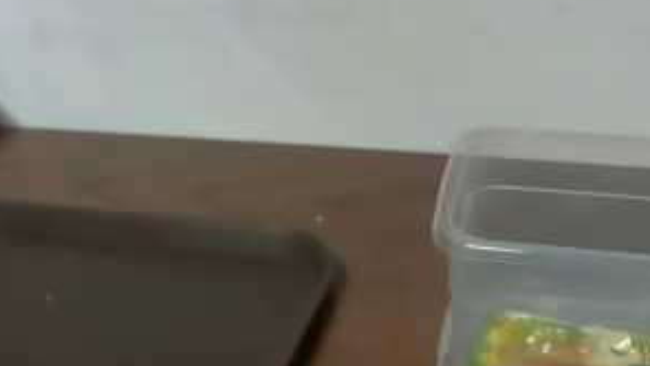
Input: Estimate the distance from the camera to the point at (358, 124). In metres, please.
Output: 0.619
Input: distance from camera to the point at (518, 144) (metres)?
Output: 0.382
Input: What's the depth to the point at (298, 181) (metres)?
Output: 0.578
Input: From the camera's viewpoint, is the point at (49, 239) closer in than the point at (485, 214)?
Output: No
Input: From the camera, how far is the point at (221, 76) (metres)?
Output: 0.634
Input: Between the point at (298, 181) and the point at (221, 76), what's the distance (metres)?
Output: 0.122
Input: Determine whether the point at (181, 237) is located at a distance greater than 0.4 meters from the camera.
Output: Yes
